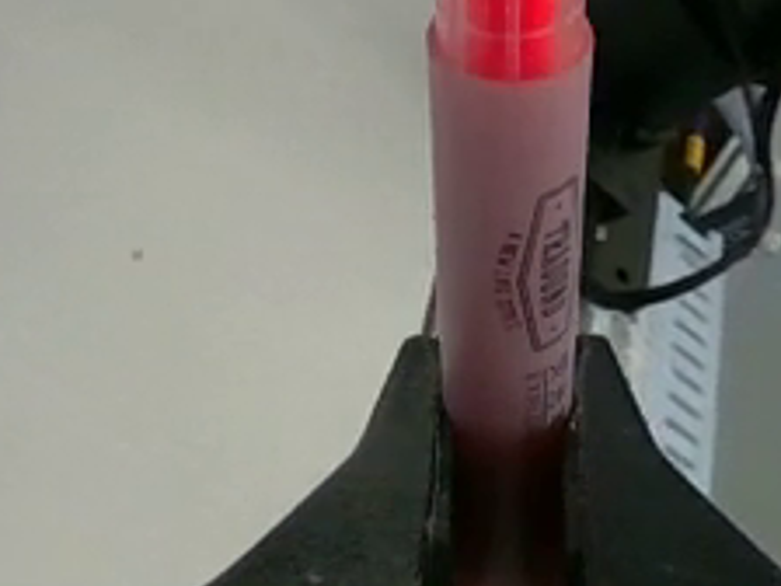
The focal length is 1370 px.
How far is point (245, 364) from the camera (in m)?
0.366
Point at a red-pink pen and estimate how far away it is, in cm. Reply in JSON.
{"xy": [510, 36], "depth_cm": 8.7}
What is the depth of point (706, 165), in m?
0.563
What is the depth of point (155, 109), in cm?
37.9
